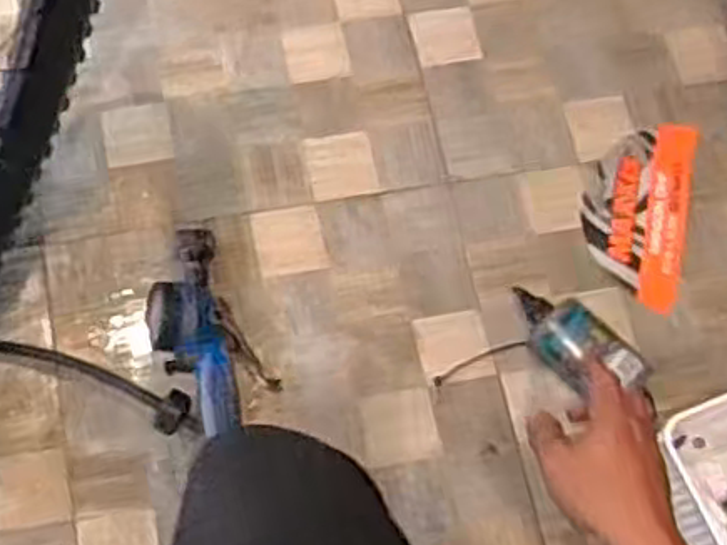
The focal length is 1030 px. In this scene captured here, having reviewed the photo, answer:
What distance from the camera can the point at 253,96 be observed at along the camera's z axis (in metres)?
1.049

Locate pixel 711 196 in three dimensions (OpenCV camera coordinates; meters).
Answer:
(0.341, -0.075, 1.067)

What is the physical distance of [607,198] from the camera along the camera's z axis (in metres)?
1.051

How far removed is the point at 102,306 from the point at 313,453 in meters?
0.382

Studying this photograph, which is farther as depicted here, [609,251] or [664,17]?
[664,17]

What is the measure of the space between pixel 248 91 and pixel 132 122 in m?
0.121

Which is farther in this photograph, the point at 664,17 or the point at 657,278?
the point at 664,17

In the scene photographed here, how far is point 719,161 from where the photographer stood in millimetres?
1084

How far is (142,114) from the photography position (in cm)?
103.1

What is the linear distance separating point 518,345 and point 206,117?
0.381 metres

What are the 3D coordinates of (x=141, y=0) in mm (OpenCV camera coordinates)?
(-239, -289, 1086)

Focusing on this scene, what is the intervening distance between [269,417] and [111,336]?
16.4 centimetres

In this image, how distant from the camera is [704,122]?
110.0 centimetres

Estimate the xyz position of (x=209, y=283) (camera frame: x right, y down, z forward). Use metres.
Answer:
(-0.147, 0.010, 0.961)

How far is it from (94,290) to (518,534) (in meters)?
0.444

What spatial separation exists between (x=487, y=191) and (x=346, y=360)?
0.224 meters

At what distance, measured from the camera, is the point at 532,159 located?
1.055m

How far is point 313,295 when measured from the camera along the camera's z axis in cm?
98.6

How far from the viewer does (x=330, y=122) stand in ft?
3.441

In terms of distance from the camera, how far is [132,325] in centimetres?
93.4

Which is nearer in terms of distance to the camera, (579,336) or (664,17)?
(579,336)
